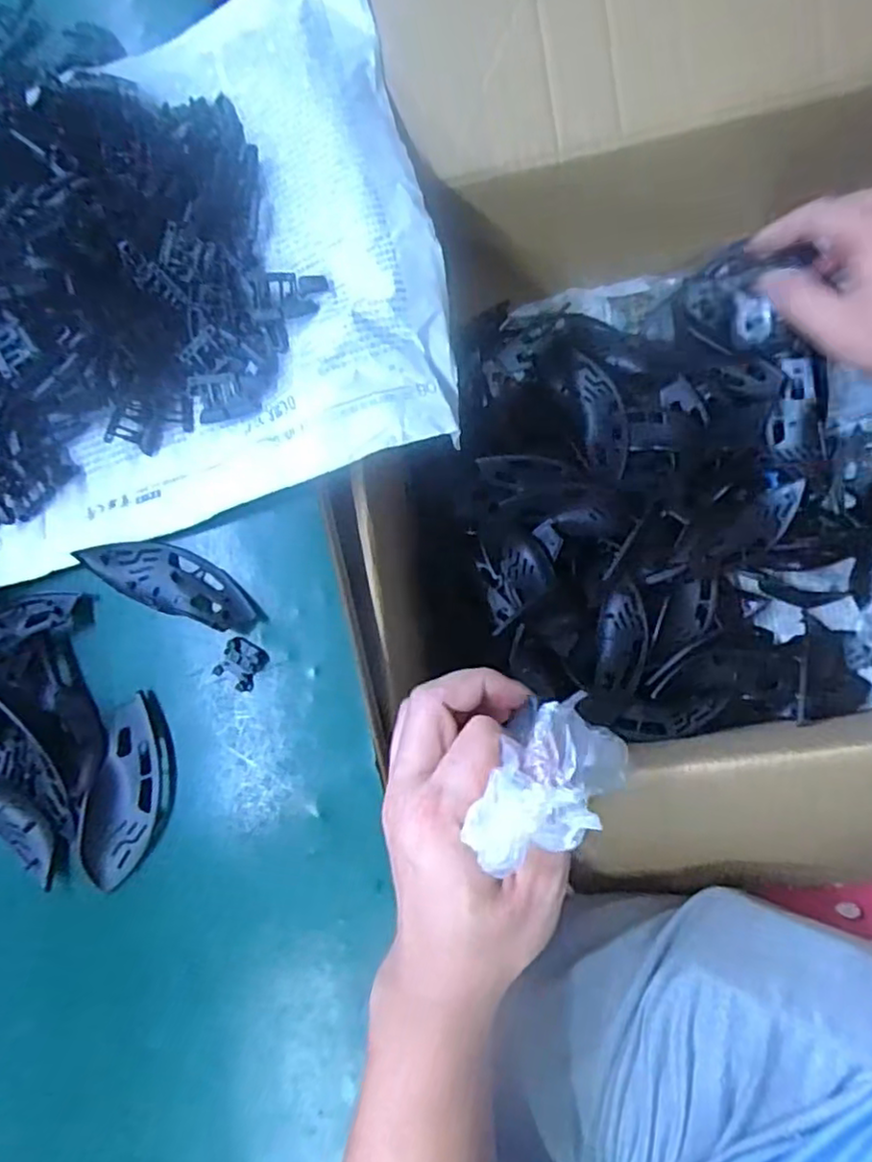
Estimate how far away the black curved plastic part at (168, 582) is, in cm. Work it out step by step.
Edges: (76, 552), (255, 628)
Physical span: about 10.8 cm
Span in pixels = sqrt((255 - 76)^2 + (628 - 552)^2) = 194 px
Focal length: about 670 px
Distance = focal length * physical span / span in pixels = 670 * 10.8 / 194 = 37.3 cm
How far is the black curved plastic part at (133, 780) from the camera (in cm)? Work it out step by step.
Edges: (156, 697), (95, 885)
Physical span: about 10.6 cm
Span in pixels = sqrt((156 - 95)^2 + (885 - 697)^2) = 198 px
Distance = focal length * physical span / span in pixels = 670 * 10.6 / 198 = 35.9 cm
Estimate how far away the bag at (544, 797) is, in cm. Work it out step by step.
Edges: (583, 695), (496, 878)
Physical span: about 8.5 cm
Span in pixels = sqrt((583 - 496)^2 + (878 - 695)^2) = 203 px
Distance = focal length * physical span / span in pixels = 670 * 8.5 / 203 = 28.1 cm
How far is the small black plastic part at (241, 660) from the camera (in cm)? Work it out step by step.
Edges: (262, 648), (236, 690)
Physical span: about 2.7 cm
Span in pixels = sqrt((262 - 236)^2 + (690 - 648)^2) = 49 px
Distance = focal length * physical span / span in pixels = 670 * 2.7 / 49 = 36.9 cm
